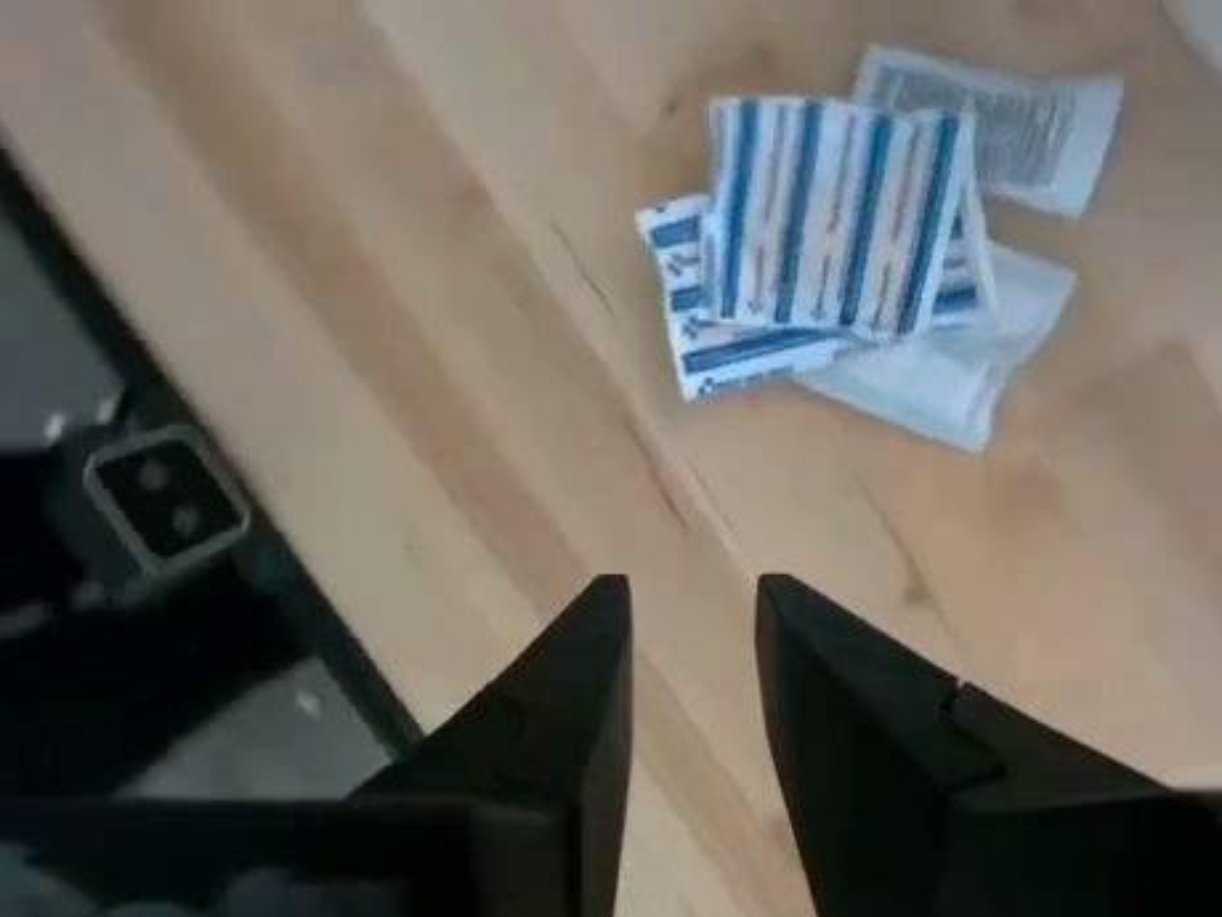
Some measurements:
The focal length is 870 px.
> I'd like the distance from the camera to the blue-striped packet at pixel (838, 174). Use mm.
That's 220 millimetres.
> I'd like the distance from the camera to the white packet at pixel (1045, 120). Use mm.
That's 210 millimetres.
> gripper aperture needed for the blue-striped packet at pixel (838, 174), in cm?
That'd be about 6.0 centimetres.
